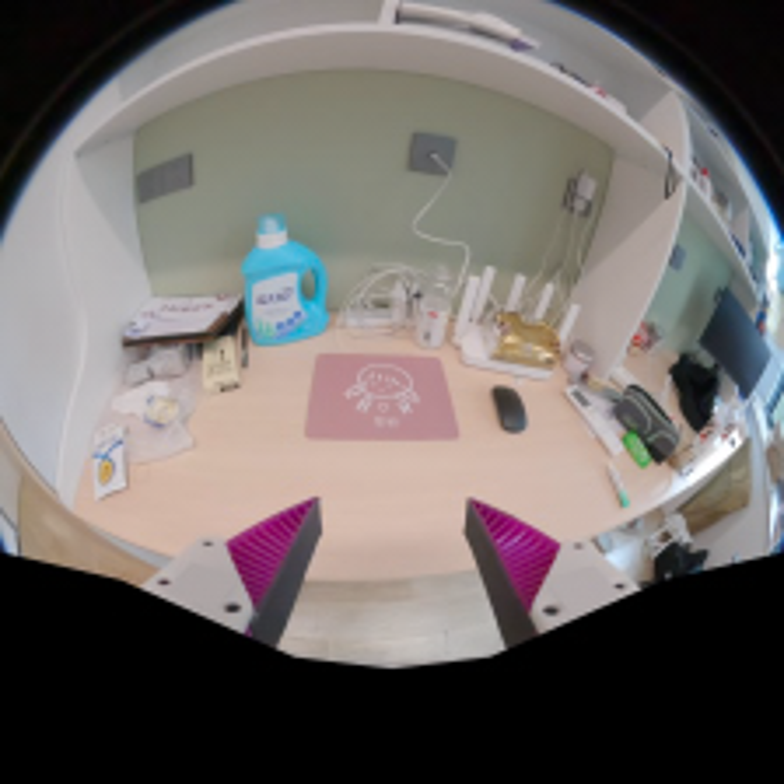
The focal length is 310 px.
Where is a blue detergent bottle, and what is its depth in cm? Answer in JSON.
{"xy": [285, 281], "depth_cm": 53.9}
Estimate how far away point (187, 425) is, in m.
0.463
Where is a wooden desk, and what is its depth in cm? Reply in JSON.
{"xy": [246, 474], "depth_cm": 42.2}
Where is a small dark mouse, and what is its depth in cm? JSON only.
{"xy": [509, 407], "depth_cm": 53.6}
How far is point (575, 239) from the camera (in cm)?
61.2
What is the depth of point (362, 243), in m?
0.618
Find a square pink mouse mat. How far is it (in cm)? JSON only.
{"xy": [379, 397], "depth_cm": 56.1}
